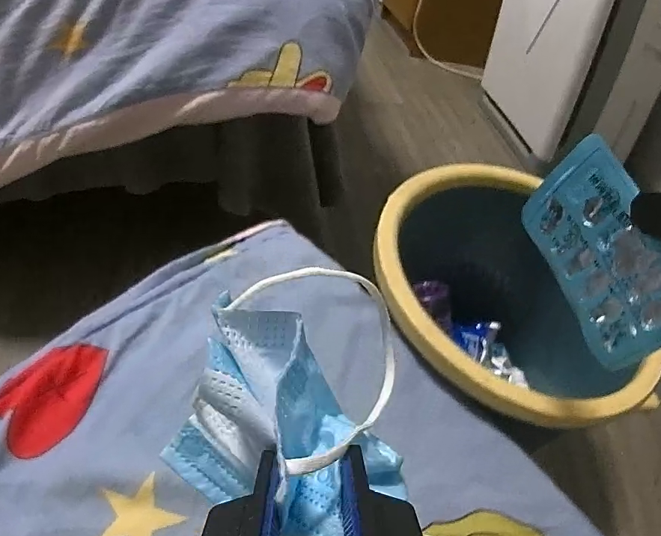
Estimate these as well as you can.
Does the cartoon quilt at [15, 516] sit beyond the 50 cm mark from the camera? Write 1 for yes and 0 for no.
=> 0
